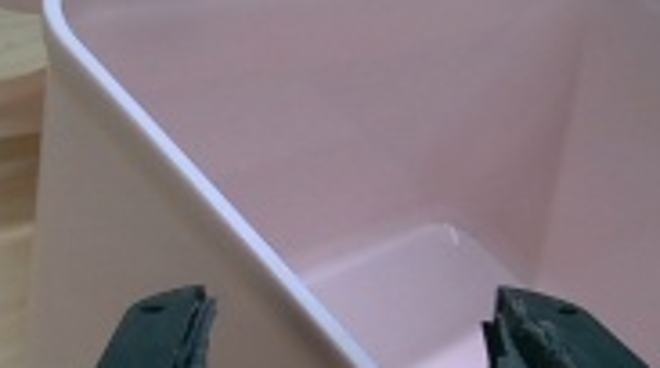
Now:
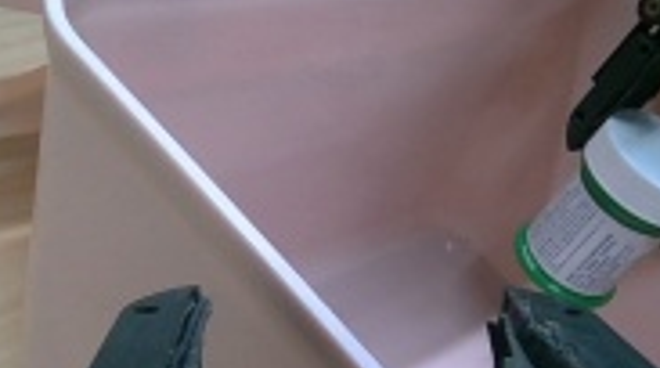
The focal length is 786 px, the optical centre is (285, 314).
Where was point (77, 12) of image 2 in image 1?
[75, 13]
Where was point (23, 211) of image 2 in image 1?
[27, 210]
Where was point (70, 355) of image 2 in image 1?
[74, 353]
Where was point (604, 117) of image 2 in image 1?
moved
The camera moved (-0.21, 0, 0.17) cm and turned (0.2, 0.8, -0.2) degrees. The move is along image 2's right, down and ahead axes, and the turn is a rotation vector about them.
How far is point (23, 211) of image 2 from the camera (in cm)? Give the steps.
Match in image 1: (27, 210)
Lens distortion: small
Without the rotation = (27, 210) rotated by (-0.2, -0.8, 0.2) degrees = (15, 211)
Disparity in x = 15 − 23 = -8 px, too small to triangulate
Estimated depth ≈ 27.2 cm
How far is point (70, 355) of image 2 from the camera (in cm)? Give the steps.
Match in image 1: (74, 353)
Lens distortion: small
Without the rotation = (74, 353) rotated by (-0.2, -0.8, 0.2) degrees = (62, 355)
Disparity in x = 62 − 70 = -8 px, too small to triangulate
Estimated depth ≈ 17.2 cm
